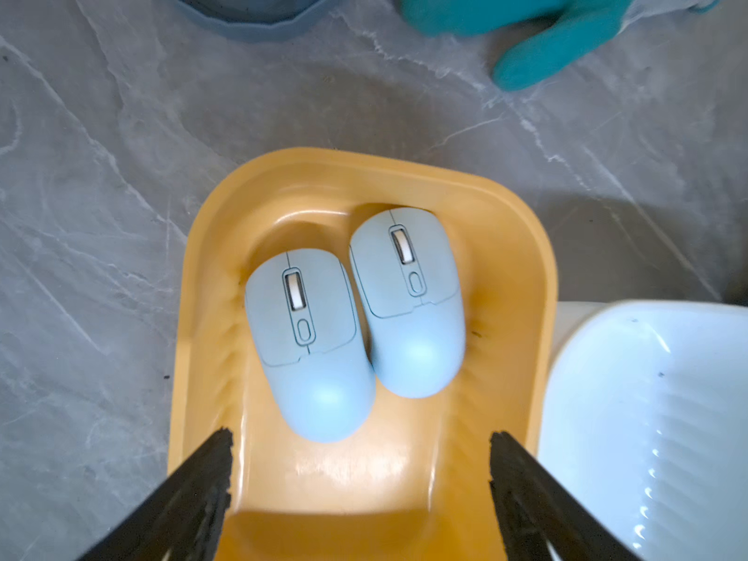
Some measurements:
What would the blue mouse seen at (x=298, y=295) measure tip to tip? Round it.
around 10 centimetres
Is the blue mouse seen at (x=298, y=295) more than 2 centimetres wide, edge to edge? Return a boolean.
true
